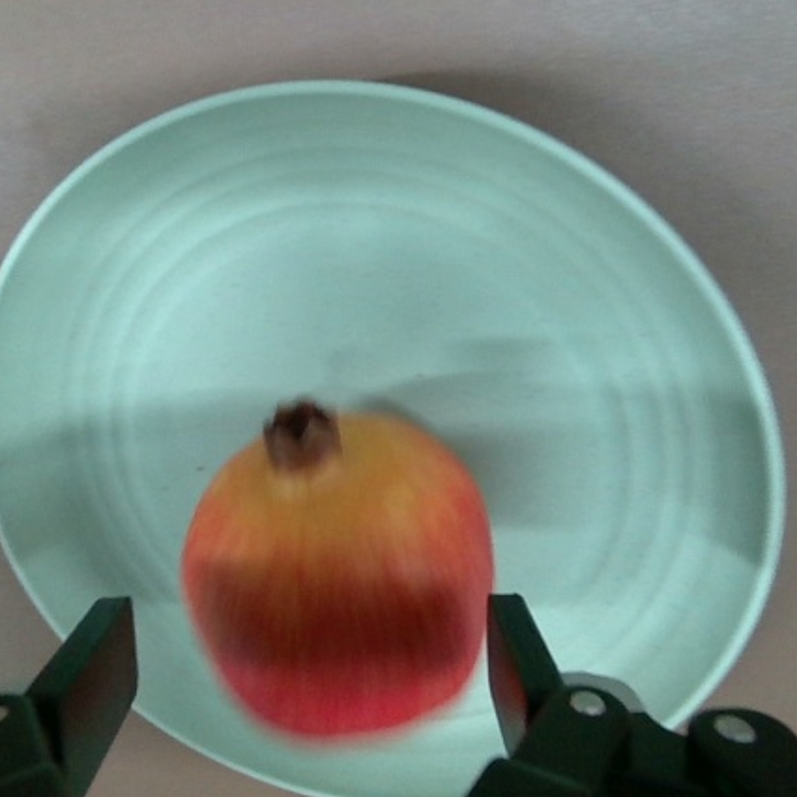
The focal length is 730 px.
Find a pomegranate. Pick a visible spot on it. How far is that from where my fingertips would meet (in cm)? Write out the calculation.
Where the fingertips would meet: at (310, 620), depth ≈ 16.4 cm
Pomegranate: at (339, 567), depth ≈ 15.9 cm
Ahead = object depth - fingertip depth = 15.9 - 16.4 = -0.5 cm
Right of the fingertips ≈ 0.7 cm
Down from the fingertips ≈ -1.3 cm
Straight-line distance = √(ahead² + right² + down²) = √((-0.5)² + 0.7² + (-1.3)²) = 1.6 cm
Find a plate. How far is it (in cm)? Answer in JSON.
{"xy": [373, 262], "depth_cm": 19.1}
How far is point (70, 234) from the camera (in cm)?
19.4
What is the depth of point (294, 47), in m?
0.183
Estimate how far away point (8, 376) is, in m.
0.213
